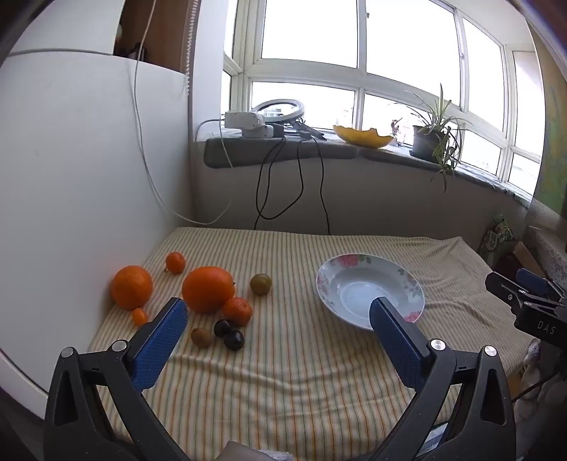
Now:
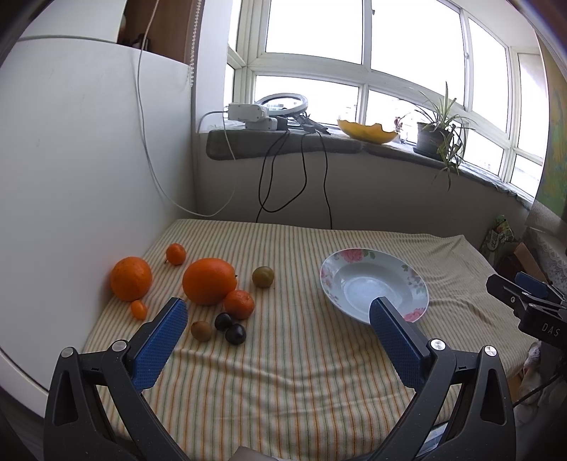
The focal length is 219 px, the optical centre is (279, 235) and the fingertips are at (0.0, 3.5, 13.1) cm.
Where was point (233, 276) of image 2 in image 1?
[231, 283]
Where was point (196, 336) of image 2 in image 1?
[196, 342]
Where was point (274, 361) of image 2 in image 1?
[272, 365]
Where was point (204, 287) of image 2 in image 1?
[203, 295]
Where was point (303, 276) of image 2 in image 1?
[300, 283]
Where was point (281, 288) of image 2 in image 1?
[278, 295]
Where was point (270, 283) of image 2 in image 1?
[267, 290]
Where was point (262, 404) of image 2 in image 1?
[260, 407]
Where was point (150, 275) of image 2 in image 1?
[150, 284]
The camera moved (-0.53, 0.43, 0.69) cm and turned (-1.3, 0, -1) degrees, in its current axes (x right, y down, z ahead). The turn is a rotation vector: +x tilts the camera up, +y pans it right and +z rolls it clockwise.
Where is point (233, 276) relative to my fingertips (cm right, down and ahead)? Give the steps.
In image 1: (231, 283)
Lens distortion: small
Corrected for the turn = (231, 283) rotated by (1.3, 0, 1) degrees = (230, 277)
Shift in x = 230 - 233 = -3 px, too small to triangulate
Depth by eye ≈ 28.4 cm
Right of the camera ≈ -6.1 cm
Down from the camera ≈ 5.4 cm
Offset = (right, down, depth) - fingertips = (-6.1, 5.4, 28.4) - (0.0, 3.5, 13.1) = (-6.1, 1.9, 15.3) cm
Between the fingers? no
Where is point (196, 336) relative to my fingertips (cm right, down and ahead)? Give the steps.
In image 1: (196, 342)
Lens distortion: too large to triangulate
Depth by eye ≈ 22.4 cm
Right of the camera ≈ -9.8 cm
Down from the camera ≈ 11.9 cm
Offset = (right, down, depth) - fingertips = (-9.8, 11.9, 22.4) - (0.0, 3.5, 13.1) = (-9.8, 8.4, 9.3) cm
Between the fingers? no
